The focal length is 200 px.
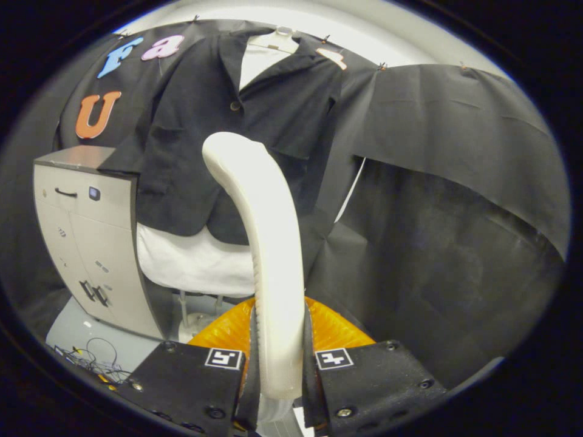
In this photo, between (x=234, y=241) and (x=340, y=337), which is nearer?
(x=340, y=337)

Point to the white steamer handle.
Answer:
(269, 254)

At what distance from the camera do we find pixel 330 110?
39.6cm

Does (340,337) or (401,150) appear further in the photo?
(401,150)

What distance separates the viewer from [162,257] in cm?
34.9

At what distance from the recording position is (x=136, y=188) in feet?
1.041

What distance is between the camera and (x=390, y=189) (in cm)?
77.3

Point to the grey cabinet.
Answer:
[91,243]

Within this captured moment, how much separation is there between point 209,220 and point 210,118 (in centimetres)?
23.9

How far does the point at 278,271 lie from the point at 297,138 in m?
0.357

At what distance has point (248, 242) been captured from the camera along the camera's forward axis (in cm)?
42.1

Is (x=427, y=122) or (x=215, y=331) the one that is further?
(x=427, y=122)

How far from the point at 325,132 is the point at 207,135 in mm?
282

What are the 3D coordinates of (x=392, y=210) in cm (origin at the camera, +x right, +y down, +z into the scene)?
(43.4, -3.9, 76.6)

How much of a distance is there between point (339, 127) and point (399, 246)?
2.341ft

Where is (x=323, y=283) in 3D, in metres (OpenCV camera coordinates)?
(0.186, 0.427, 1.064)

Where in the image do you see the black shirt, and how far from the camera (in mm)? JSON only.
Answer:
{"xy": [218, 121], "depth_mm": 316}

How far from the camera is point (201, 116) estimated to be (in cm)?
30.0

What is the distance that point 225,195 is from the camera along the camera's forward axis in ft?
1.232

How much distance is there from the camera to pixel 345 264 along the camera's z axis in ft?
3.265
